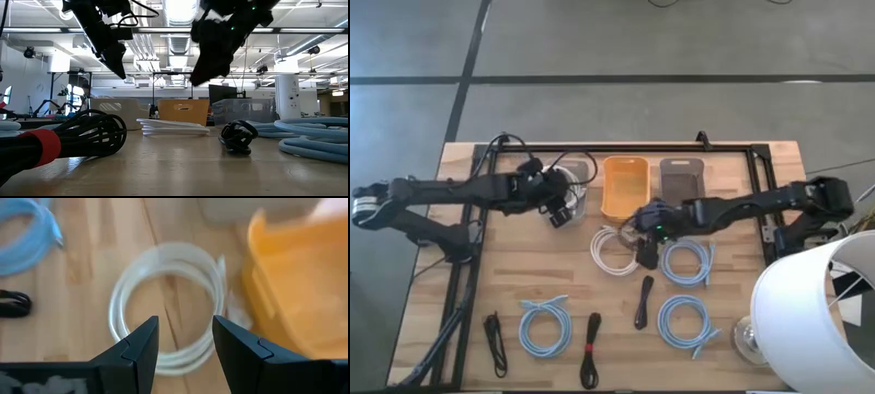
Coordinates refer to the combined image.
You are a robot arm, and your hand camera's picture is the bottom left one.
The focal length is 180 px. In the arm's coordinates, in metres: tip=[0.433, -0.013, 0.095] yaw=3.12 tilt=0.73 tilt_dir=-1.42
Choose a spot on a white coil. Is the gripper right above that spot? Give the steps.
White coil: pixel (166, 301)
Going straight down, the gripper lands at: (195, 342)
Offset right in the image ≈ -0.035 m
Offset up in the image ≈ 0.051 m
Image right, in the arm's axes = (cos(yaw), sin(yaw)) = (cos(3.12), sin(3.12)) = (-1.000, 0.022)
Image up, in the arm's axes = (-sin(yaw), cos(yaw)) = (-0.022, -1.000)
Move = offset right · image right + offset up · image up = -0.035 · (-1.000, 0.022) + 0.051 · (-0.022, -1.000) = (0.034, -0.052) m
New position = tip + move = (0.433, -0.013) + (0.034, -0.052) = (0.467, -0.065) m
Length of the move = √(0.034² + (-0.052)²) = 0.062 m
Lined up (within 0.02 m)? 0.062 ≥ 0.02, so no
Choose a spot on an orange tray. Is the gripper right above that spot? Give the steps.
Orange tray: pixel (296, 280)
Going straight down, the gripper lands at: (195, 342)
Offset right in the image ≈ 0.128 m
Offset up in the image ≈ 0.074 m
Image right, in the arm's axes = (cos(yaw), sin(yaw)) = (cos(3.12), sin(3.12)) = (-1.000, 0.022)
Image up, in the arm's axes = (-sin(yaw), cos(yaw)) = (-0.022, -1.000)
Move = offset right · image right + offset up · image up = 0.128 · (-1.000, 0.022) + 0.074 · (-0.022, -1.000) = (-0.130, -0.071) m
New position = tip + move = (0.433, -0.013) + (-0.130, -0.071) = (0.303, -0.084) m
Length of the move = √((-0.130)² + (-0.071)²) = 0.148 m
Lined up (within 0.02 m)? 0.148 ≥ 0.02, so no
